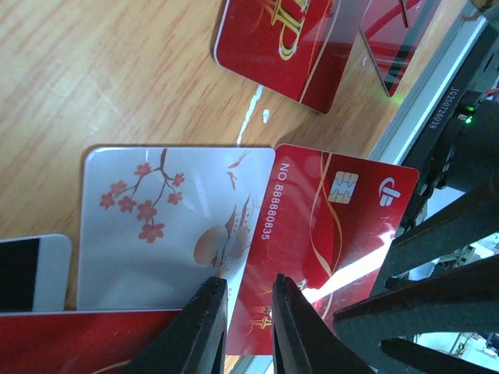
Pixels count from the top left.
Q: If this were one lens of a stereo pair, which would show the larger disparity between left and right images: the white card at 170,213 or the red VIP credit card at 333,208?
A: the white card
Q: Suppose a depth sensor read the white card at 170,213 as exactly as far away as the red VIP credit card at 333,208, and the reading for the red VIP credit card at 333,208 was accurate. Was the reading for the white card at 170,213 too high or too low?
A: too high
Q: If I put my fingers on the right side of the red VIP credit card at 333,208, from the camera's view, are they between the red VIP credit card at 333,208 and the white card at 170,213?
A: no
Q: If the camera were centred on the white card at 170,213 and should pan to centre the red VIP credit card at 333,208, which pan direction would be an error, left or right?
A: left
